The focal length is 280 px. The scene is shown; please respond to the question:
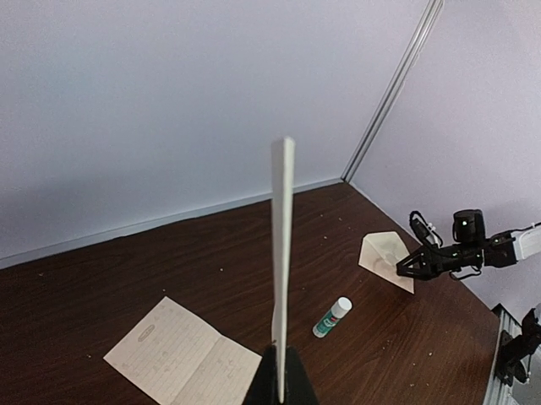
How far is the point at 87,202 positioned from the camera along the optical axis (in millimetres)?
395

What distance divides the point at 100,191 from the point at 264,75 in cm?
35.3

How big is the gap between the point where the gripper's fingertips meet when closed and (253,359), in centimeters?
32.1

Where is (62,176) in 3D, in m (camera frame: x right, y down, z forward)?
(-0.321, -0.051, 0.338)

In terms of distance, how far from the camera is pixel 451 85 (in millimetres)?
692

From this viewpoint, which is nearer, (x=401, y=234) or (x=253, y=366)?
(x=253, y=366)

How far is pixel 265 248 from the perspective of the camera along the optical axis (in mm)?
565

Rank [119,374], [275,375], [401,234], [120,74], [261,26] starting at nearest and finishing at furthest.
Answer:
[275,375], [119,374], [120,74], [261,26], [401,234]

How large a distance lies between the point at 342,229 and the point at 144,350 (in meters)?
0.545

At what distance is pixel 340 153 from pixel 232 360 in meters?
0.705

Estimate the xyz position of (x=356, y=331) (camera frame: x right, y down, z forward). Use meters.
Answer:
(0.142, 0.218, 0.472)

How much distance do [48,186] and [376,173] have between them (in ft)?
3.011

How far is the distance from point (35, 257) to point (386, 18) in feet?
3.027

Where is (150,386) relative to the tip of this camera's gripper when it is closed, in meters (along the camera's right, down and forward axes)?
(-0.160, 0.167, 0.192)

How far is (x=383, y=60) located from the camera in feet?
2.304

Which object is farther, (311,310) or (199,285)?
(311,310)

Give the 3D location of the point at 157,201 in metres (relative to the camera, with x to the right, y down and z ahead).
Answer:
(-0.227, -0.019, 0.505)

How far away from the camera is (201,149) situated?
505 millimetres

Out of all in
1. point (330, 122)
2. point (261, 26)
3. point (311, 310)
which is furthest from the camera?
point (330, 122)

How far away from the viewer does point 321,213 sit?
2.444 ft

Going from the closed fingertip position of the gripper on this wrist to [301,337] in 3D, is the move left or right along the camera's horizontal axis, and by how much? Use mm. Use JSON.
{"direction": "right", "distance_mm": 37}

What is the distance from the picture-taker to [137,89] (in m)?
0.347

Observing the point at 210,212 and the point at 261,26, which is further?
the point at 210,212

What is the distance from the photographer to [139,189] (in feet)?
1.509

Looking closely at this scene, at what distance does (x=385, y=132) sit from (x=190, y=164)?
66.5cm

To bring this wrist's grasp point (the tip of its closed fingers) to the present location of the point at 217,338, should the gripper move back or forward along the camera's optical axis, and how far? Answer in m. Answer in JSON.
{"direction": "forward", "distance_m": 0.284}

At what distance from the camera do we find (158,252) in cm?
46.1
